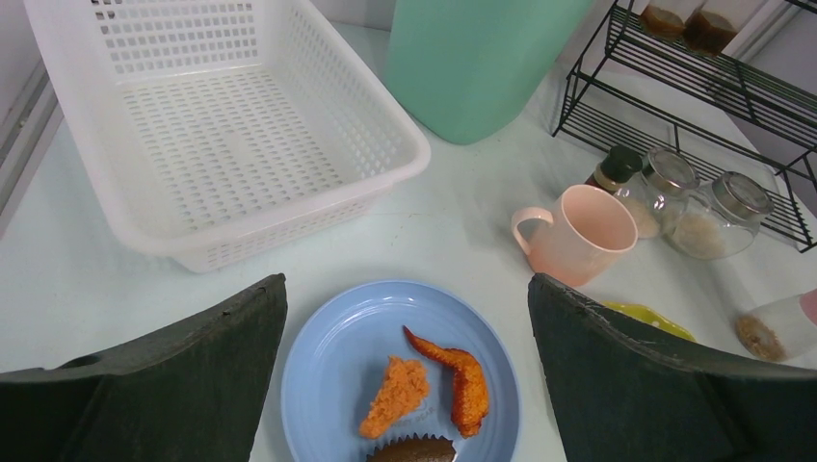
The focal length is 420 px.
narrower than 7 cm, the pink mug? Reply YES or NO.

NO

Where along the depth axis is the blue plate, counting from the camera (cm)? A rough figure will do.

37 cm

